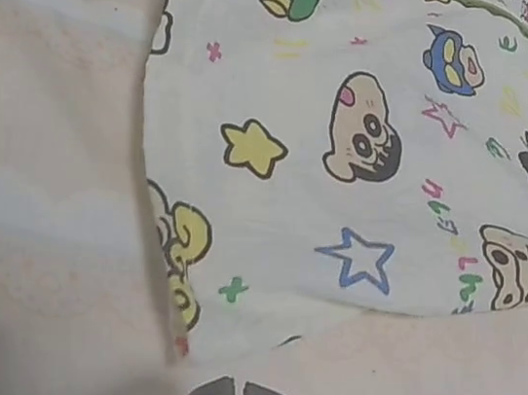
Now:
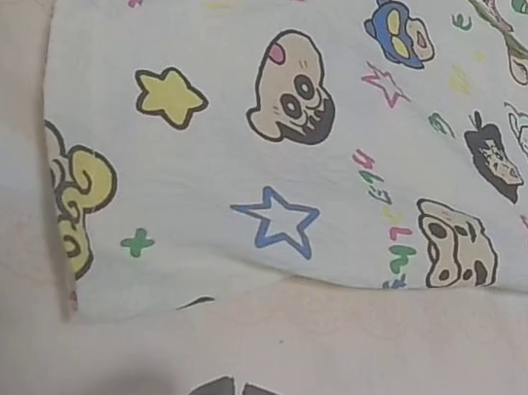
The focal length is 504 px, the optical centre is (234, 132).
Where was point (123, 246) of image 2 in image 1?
[220, 294]
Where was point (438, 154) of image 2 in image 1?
[497, 178]
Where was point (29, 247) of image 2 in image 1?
[143, 303]
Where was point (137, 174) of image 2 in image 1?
[230, 225]
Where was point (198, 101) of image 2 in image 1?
[278, 150]
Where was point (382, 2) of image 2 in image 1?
[437, 33]
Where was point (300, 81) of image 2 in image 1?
[368, 120]
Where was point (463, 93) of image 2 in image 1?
[513, 115]
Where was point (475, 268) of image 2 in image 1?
out of view
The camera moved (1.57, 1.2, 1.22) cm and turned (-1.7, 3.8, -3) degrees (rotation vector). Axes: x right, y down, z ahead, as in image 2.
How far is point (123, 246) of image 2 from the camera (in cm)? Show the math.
Match in image 1: (220, 294)
Lens distortion: too large to triangulate
Depth: about 12.5 cm
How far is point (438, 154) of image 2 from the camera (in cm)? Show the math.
Match in image 1: (497, 178)
Lens distortion: too large to triangulate
Depth: about 20.5 cm
